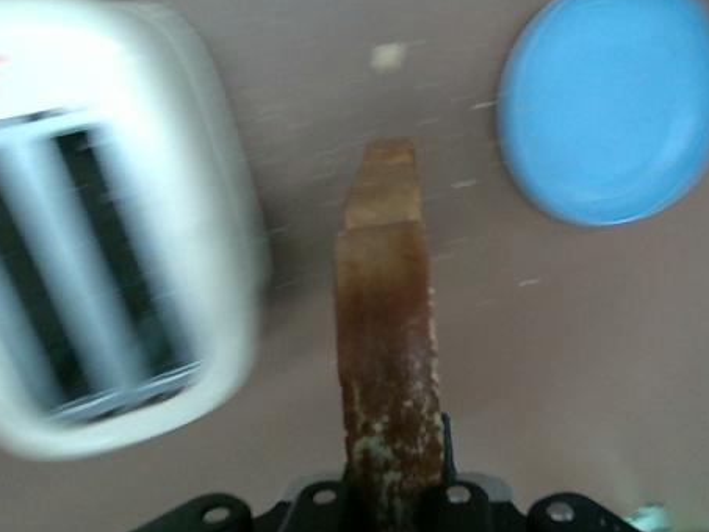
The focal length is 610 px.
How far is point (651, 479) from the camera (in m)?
0.636
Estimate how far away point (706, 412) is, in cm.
63.2
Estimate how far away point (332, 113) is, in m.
0.448
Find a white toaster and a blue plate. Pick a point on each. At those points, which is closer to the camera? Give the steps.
White toaster: at (105, 265), depth ≈ 29.4 cm
Blue plate: at (617, 89), depth ≈ 50.1 cm
Compare the depths: 29.4 < 50.1
Closer to the camera: white toaster
